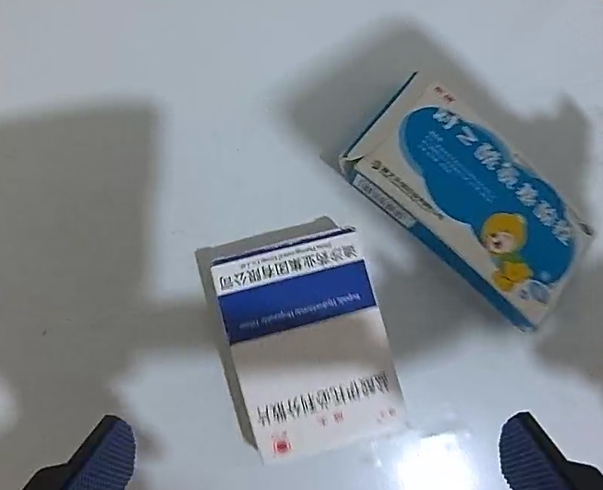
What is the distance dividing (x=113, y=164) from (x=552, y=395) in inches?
9.39

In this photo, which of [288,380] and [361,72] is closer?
[288,380]

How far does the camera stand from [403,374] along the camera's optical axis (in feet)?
0.632

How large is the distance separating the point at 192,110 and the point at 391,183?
0.098m

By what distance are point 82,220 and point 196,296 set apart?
0.064 meters

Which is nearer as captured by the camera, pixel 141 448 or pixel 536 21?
pixel 141 448

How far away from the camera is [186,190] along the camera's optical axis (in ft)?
0.657

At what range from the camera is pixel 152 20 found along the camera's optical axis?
0.710 ft

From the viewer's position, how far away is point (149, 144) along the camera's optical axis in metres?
0.203

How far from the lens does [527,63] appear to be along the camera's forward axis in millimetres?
232

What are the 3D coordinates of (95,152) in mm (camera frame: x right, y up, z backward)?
(-97, 45, -200)

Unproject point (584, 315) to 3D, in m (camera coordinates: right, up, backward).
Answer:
(0.146, -0.033, -0.205)

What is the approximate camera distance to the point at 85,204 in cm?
19.5

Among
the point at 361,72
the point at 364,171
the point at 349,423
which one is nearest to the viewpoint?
the point at 349,423

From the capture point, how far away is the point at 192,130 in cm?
20.6

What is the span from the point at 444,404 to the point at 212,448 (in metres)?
0.104

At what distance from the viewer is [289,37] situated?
0.722ft

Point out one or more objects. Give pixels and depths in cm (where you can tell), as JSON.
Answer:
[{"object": "dark blue band", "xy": [299, 301]}, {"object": "white table", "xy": [16, 6], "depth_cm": 21.3}]
